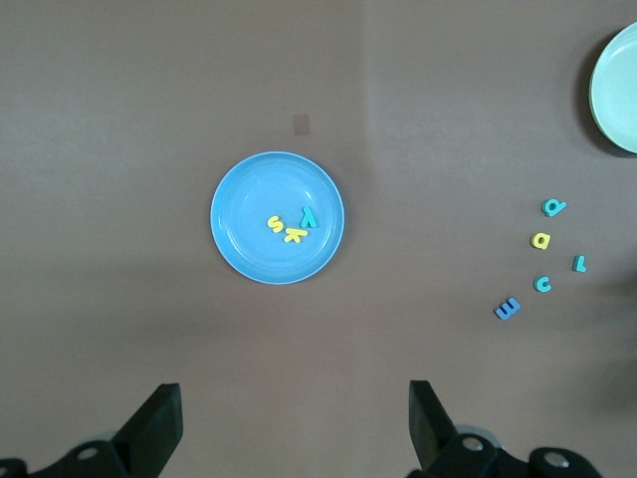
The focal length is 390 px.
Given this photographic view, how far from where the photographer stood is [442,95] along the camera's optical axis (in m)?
0.581

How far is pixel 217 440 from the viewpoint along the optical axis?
644 mm

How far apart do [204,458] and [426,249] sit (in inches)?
20.06

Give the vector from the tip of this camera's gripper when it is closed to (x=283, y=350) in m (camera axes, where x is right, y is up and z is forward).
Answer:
(-0.052, -0.111, 0.462)

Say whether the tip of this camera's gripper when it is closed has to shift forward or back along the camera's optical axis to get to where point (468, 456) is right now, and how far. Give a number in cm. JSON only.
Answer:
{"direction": "back", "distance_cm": 6.5}

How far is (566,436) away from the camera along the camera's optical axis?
66.3cm

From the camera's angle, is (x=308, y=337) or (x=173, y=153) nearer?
(x=173, y=153)

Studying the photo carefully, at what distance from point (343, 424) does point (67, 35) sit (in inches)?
28.93

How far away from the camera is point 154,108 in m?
0.570

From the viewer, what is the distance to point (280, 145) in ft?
1.915

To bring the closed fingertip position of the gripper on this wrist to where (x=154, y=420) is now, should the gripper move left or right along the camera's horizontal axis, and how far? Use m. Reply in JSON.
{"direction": "left", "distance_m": 0.044}

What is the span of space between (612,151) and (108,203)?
0.787 metres

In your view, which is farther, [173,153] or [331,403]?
[331,403]

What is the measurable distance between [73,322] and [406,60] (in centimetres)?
65.8

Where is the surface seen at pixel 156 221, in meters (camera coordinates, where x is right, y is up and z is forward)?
(-0.254, 0.033, 0.592)

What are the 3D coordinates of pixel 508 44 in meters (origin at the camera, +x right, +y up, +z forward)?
(0.280, 0.299, 0.574)

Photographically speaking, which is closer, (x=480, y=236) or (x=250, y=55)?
(x=250, y=55)

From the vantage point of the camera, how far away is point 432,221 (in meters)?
0.607

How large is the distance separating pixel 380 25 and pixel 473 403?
623mm

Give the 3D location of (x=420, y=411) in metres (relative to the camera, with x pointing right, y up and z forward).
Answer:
(0.034, -0.058, 0.131)

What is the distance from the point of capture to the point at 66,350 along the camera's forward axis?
0.614m

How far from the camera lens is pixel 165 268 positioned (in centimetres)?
60.2

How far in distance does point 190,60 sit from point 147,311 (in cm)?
38.9

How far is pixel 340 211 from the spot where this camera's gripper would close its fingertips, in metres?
0.431

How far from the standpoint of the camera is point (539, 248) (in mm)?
617
